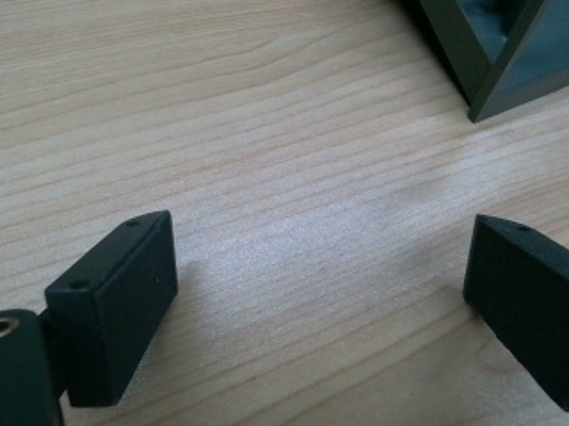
What's the camera depth reading for point (173, 377) in centimeters? No need to be exact. Return JSON. Answer: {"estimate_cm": 10}
How far is it from point (139, 96) over to point (52, 299) in centimeters? No need to be exact. Return JSON. Answer: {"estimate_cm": 10}
depth of point (54, 50)
(in centimeters) No need to be exact. Return JSON. Answer: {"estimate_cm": 15}
Which has more distance from the camera: point (392, 300) or point (88, 377)? Return JSON. Answer: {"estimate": "point (392, 300)"}
Estimate the distance between the camera and point (376, 290). (in centimeters) No need to be exact. Return JSON. Answer: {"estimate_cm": 11}
Please tell me the depth of point (52, 299) as seen from the camera. (in centimeters) No need to be exact. Return JSON. Answer: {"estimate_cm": 6}
What's the camera depth reading for point (139, 96) in centimeters? No need to be exact. Return JSON. Answer: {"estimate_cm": 14}
Tell me the distance between point (173, 377) and point (88, 377). (in centimeters) No need to be exact. Return JSON. Answer: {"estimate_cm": 4}
